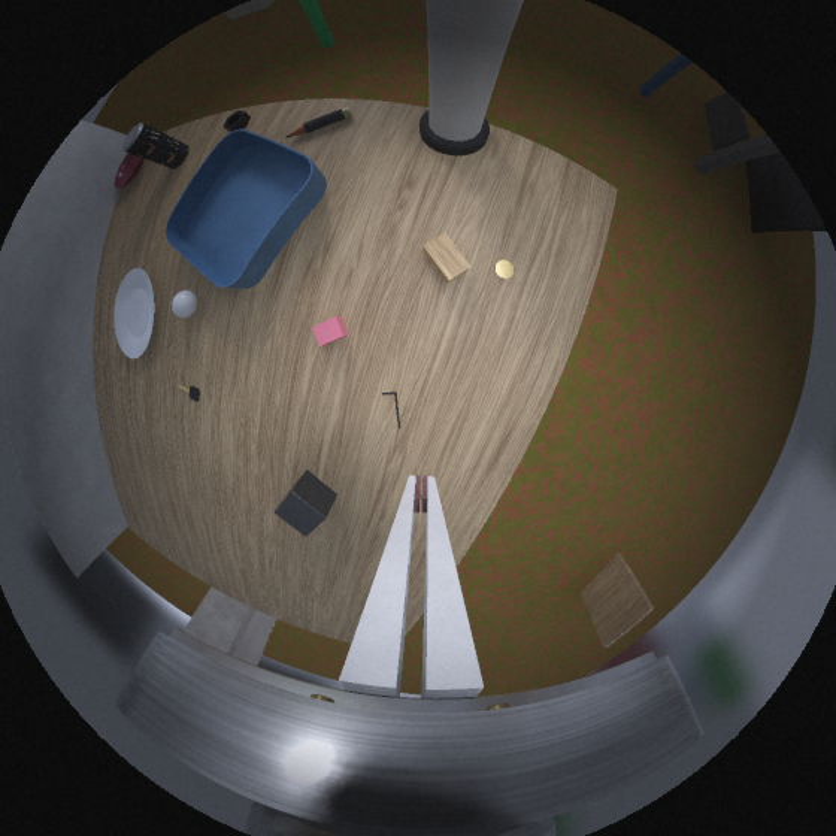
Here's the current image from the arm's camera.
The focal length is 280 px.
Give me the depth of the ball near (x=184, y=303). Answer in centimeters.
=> 28.0 cm.
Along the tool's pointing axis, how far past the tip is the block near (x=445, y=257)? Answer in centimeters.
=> 19.4 cm.
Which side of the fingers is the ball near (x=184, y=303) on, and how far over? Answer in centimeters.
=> 34.5 cm to the left.
